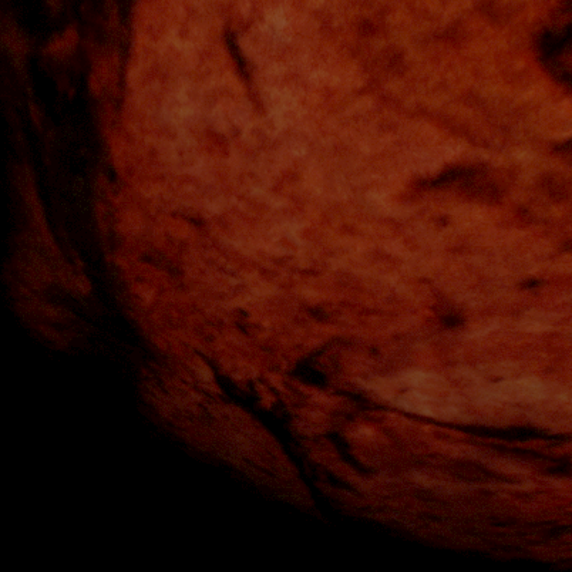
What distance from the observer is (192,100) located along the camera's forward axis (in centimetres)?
352

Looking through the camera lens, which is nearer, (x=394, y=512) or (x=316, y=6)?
(x=316, y=6)

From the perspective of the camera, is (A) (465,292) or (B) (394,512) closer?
(A) (465,292)

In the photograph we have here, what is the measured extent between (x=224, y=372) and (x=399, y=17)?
10.9 feet

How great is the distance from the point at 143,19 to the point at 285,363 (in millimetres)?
2822

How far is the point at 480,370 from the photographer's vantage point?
3378mm

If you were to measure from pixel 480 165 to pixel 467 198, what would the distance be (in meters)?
0.20

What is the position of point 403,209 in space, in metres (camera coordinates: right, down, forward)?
(0.79, -0.48, 3.15)

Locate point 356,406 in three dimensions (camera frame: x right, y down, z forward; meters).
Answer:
(0.65, 1.12, 4.06)

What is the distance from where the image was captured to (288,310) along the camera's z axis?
3934mm

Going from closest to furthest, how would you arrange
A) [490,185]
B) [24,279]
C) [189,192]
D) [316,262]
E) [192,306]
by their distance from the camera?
[490,185], [316,262], [189,192], [192,306], [24,279]

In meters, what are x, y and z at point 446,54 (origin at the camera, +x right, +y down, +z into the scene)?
(0.89, -1.24, 2.70)

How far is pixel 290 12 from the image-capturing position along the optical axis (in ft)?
9.76

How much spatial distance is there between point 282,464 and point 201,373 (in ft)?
4.62

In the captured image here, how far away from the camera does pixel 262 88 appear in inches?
128

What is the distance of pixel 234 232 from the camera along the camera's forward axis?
12.6 feet

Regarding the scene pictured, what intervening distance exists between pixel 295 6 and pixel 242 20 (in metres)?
0.37

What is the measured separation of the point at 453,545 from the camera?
462cm

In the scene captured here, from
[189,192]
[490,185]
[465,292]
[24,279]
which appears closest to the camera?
[490,185]

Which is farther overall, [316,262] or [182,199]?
[182,199]

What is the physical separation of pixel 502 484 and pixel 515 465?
0.26 metres

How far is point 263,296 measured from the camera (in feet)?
13.1

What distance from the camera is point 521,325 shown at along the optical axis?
3.11 meters
